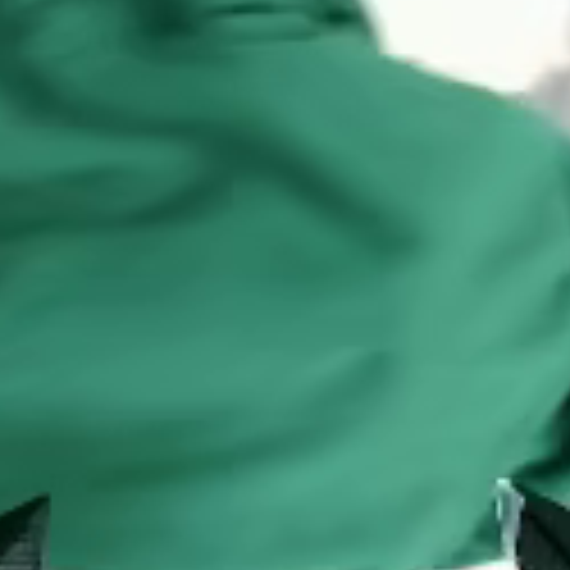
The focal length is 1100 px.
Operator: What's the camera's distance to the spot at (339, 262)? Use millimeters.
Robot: 297 millimeters
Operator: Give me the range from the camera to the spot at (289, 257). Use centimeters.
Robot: 29.1 centimeters
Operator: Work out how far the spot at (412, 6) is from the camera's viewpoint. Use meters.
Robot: 0.288 meters
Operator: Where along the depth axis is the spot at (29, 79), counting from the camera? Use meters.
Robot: 0.255 meters
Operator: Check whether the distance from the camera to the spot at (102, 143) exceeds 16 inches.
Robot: no
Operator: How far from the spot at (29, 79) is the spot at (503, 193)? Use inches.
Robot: 5.3 inches
